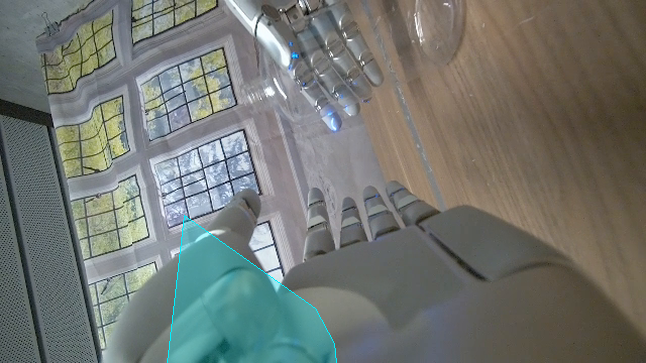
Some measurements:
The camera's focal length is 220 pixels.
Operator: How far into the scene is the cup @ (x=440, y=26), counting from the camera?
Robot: 18.0 cm.
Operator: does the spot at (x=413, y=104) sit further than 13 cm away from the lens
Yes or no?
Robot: Yes.
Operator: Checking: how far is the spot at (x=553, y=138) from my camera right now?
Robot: 12.2 cm.
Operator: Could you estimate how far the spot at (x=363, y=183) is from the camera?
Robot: 54.7 cm.
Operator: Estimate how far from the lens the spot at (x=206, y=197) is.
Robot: 57.2 cm.
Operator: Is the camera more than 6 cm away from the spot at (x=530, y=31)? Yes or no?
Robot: Yes.
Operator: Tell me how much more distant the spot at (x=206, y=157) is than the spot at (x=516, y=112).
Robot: 44.2 cm.
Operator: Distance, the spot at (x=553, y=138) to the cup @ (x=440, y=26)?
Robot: 11.5 cm.
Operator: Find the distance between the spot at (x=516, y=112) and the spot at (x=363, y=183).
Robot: 40.9 cm.
